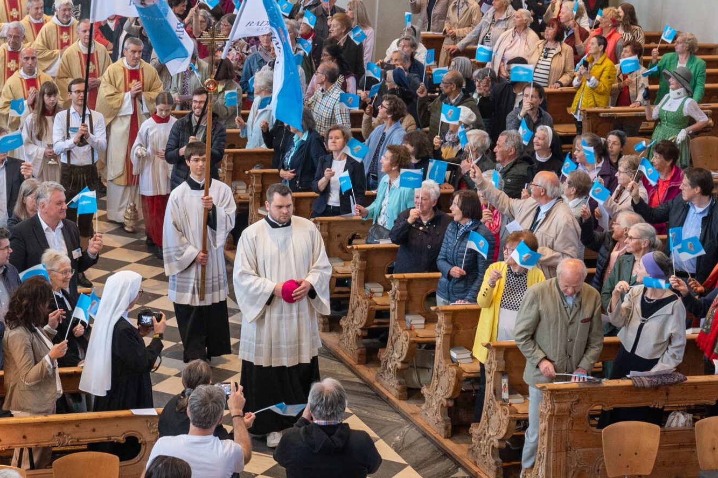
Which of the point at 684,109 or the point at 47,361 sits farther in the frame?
the point at 684,109

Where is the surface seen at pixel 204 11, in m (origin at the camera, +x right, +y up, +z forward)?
(-1.49, 2.21, 14.83)

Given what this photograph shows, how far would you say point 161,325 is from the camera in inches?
433

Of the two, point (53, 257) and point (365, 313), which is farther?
point (365, 313)

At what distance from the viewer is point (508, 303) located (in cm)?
919

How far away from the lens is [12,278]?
8.27 m

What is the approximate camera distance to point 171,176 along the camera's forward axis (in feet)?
36.5

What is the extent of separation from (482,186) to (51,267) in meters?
3.30

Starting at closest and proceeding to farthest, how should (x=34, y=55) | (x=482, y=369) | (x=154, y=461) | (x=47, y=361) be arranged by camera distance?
1. (x=154, y=461)
2. (x=47, y=361)
3. (x=482, y=369)
4. (x=34, y=55)

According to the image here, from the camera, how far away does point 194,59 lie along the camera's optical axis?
540 inches

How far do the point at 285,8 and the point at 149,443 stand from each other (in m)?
9.31

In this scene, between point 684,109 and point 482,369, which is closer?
point 482,369

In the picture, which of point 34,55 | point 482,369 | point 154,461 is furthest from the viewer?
point 34,55

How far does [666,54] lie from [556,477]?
22.4ft

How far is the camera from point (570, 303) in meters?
8.66

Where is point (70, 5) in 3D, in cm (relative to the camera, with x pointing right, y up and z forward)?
(-254, 205, 1336)

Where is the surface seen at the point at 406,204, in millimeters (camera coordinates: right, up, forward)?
(320, 232, 10376)

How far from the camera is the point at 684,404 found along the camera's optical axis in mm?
8895

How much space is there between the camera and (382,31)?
18.7m

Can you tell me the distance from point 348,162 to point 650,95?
14.8 ft

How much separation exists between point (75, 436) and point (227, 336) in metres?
2.70

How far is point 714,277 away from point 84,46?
5744mm

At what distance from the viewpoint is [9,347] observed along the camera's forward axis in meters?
7.75
